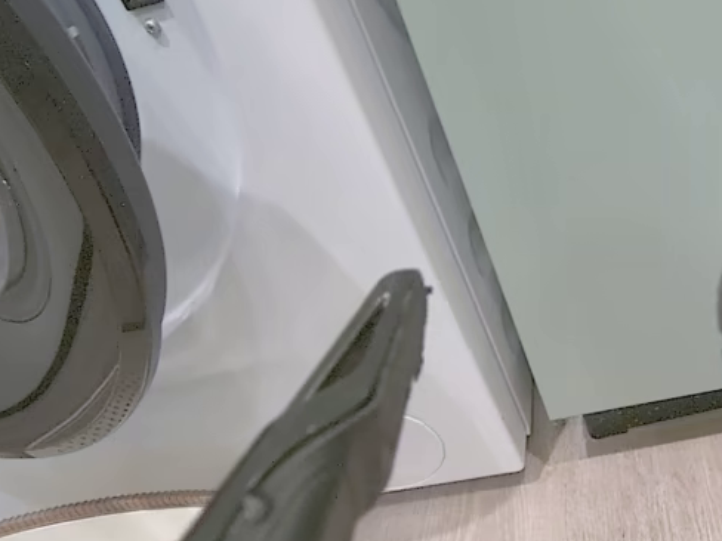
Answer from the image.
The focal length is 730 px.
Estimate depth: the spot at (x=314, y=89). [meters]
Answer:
About 0.425 meters
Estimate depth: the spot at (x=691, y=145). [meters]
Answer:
About 0.408 meters
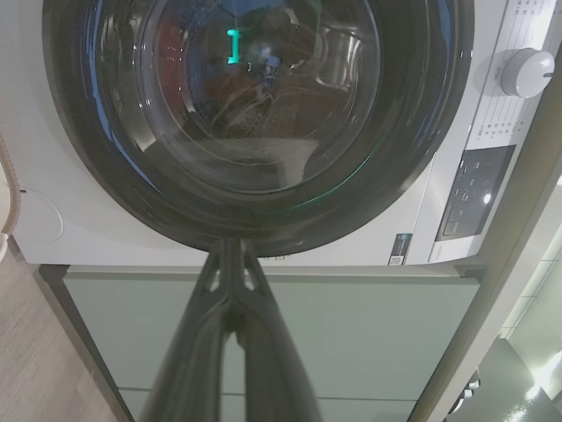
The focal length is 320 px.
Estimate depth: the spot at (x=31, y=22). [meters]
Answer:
About 0.349 meters
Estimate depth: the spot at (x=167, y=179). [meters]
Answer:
About 0.438 meters
